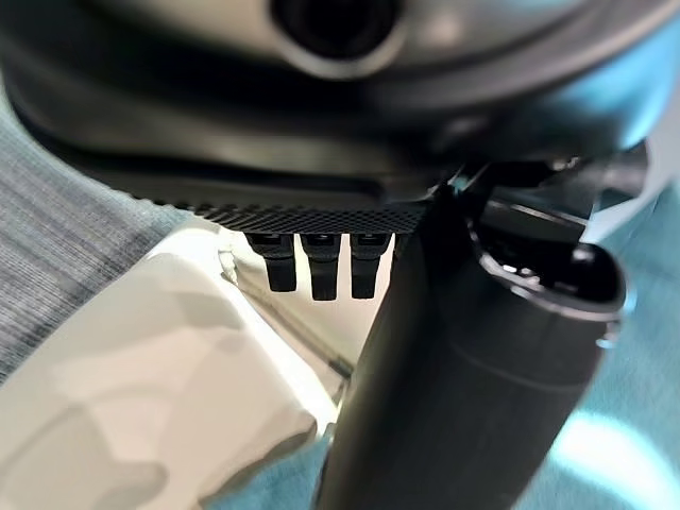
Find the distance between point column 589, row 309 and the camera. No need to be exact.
5 cm
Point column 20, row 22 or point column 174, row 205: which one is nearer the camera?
point column 20, row 22
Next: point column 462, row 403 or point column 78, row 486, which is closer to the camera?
point column 462, row 403
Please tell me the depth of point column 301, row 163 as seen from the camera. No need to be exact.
6 cm
